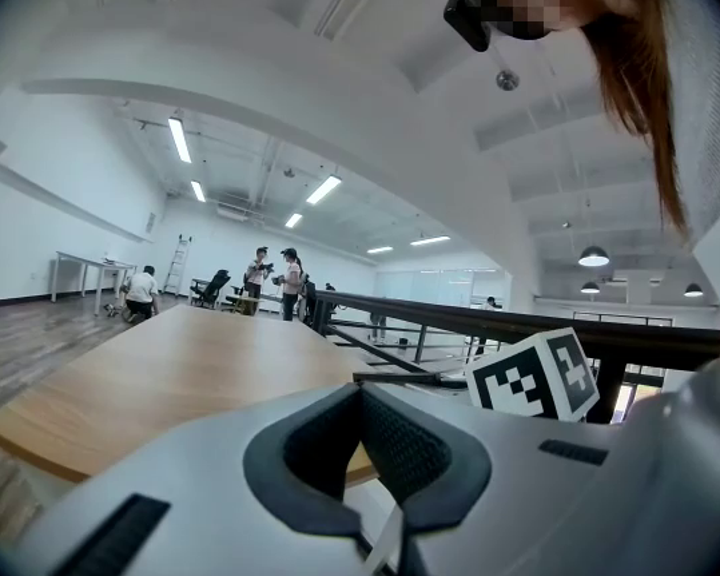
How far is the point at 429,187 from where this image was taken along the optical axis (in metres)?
2.14

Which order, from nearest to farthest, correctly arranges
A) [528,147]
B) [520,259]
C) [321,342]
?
[321,342], [528,147], [520,259]

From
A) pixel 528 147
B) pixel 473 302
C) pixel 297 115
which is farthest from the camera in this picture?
pixel 473 302

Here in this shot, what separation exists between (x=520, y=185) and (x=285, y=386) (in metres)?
5.25

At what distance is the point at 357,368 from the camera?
0.70 m

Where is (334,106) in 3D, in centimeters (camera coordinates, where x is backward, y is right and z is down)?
(-142.1, -22.6, -161.2)

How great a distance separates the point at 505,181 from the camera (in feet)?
11.02

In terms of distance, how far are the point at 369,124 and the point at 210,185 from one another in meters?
5.36

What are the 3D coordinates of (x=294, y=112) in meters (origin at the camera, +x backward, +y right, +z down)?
(-1.262, -0.521, -1.392)

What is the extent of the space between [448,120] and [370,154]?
1.73 m

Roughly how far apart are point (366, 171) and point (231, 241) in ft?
17.51

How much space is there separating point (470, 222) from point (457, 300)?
10.392ft

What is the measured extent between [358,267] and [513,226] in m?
4.51

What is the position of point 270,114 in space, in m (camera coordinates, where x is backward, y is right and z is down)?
(-1.172, -0.679, -1.317)

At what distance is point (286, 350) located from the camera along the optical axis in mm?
735

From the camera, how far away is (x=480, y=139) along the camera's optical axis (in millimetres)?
2651

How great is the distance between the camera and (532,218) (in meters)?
4.11

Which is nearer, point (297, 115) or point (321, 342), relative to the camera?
point (321, 342)

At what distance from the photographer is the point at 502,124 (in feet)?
7.26

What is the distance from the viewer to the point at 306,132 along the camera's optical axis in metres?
1.36

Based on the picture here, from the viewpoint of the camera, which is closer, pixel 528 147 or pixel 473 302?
pixel 528 147

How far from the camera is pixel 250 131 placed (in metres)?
2.75

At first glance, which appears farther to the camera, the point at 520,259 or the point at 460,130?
the point at 520,259
